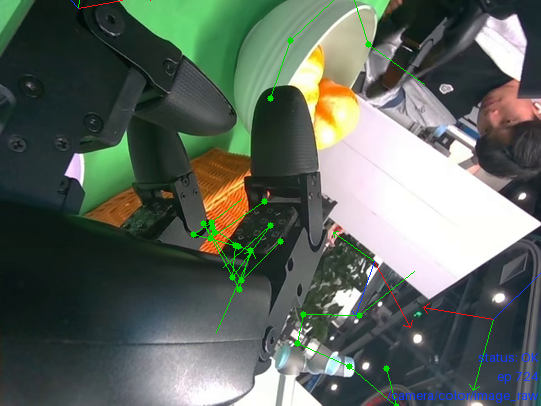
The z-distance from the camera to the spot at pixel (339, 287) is 4.67m.
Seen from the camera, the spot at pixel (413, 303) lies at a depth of 5.18m.
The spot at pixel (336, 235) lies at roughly 3.37m from the camera.
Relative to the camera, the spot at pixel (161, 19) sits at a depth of 0.26m.
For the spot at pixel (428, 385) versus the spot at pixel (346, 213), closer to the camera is the spot at pixel (346, 213).
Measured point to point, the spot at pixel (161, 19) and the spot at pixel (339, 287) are 4.72m apart.
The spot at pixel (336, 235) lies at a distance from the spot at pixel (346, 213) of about 0.48m.
